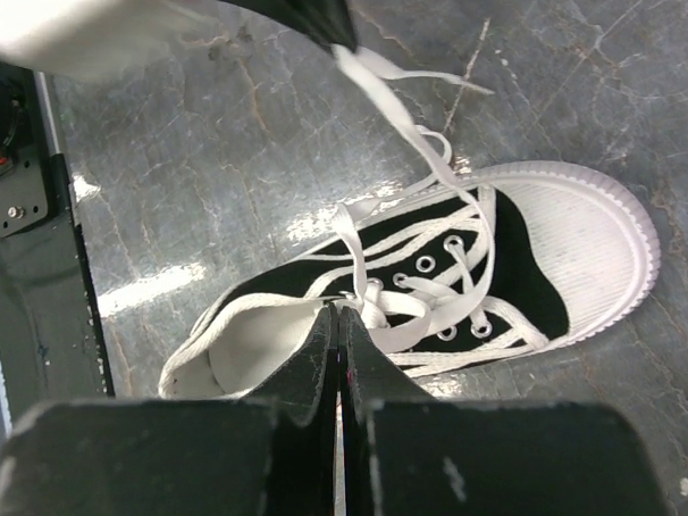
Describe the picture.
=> A black and white shoe lies on a shiny grey surface while a blurry tool at the top holds its white lace and a black gripper reaches in from the bottom.
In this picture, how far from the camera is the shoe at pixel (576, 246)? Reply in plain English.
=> Close to 0.188 m.
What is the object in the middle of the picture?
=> It is a black shoe with white laces and a white toe.
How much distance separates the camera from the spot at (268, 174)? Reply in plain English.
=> The depth is 0.294 m.
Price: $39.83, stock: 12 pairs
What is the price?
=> The price is $39.83.
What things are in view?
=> In view are a black and white shoe with white laces, black gripper jaws, a blurry white and black tool at the top, dark equipment at the left, and a grey floor.
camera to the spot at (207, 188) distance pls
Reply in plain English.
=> It's 0.312 m away.
